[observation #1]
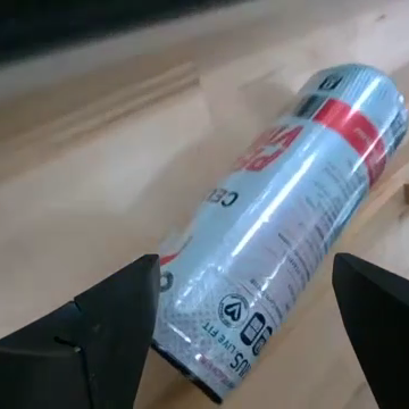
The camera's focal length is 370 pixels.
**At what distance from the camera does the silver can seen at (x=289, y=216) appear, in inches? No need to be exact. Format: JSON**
{"value_in": 5}

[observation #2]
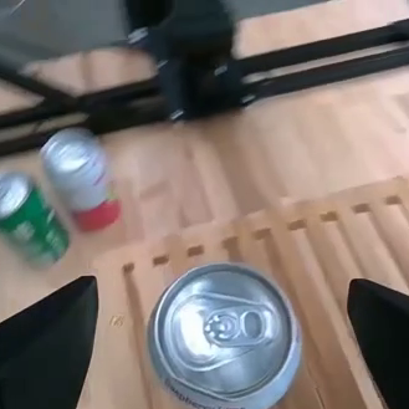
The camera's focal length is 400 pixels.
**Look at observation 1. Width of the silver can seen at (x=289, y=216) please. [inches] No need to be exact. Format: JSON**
{"value_in": 2}

